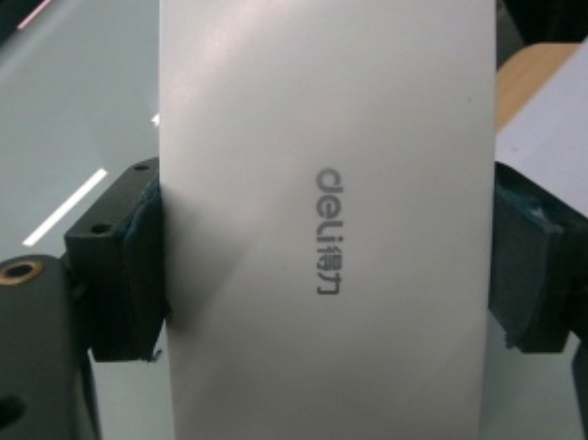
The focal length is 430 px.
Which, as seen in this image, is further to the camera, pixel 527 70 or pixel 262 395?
pixel 527 70

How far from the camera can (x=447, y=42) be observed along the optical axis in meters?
0.09

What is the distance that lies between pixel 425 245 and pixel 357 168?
0.073 feet

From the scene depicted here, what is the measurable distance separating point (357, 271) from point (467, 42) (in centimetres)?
5.3

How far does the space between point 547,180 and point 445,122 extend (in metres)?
0.29

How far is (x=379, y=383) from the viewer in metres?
0.10

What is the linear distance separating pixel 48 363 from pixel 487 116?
89 millimetres

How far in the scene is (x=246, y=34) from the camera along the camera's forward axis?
89 mm

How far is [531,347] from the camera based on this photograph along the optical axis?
0.08m

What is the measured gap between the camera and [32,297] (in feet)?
0.22

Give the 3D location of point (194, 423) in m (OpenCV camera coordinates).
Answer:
(-0.023, 0.046, 0.099)

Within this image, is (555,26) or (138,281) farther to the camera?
(555,26)

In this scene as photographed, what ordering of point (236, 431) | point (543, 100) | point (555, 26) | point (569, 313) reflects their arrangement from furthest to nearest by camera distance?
1. point (555, 26)
2. point (543, 100)
3. point (236, 431)
4. point (569, 313)

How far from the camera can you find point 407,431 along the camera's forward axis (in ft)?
0.32

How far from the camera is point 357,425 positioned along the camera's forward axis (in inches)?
3.85

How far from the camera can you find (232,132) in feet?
0.30

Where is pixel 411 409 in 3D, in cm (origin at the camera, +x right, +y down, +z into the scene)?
(2.6, 4.2, 9.7)

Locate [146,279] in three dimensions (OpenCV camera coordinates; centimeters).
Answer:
(-2.9, 1.2, 8.5)

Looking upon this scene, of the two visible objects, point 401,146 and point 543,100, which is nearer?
point 401,146

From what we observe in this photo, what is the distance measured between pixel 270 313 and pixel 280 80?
50 millimetres

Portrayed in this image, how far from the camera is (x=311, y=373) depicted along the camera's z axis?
3.79 inches

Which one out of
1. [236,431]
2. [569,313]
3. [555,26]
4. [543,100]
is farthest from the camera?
[555,26]

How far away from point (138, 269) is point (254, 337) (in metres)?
0.03
